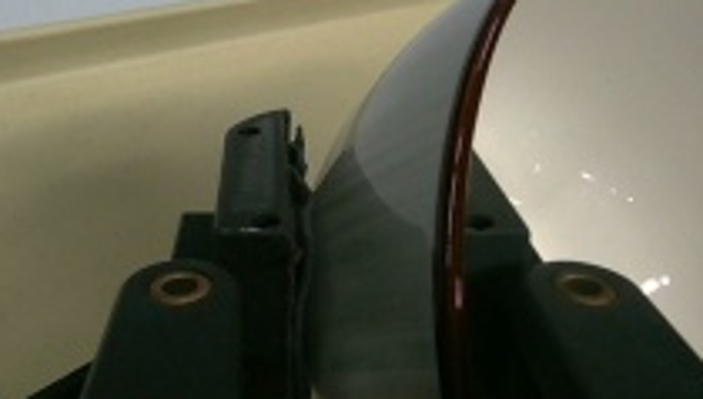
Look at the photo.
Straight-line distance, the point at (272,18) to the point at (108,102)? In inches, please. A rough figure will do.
2 inches

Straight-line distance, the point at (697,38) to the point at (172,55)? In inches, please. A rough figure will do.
5 inches

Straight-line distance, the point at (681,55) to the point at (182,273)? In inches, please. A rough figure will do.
5 inches

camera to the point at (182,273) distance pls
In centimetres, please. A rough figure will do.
7 centimetres

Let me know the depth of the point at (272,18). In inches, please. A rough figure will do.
8 inches

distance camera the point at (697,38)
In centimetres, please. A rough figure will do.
14 centimetres

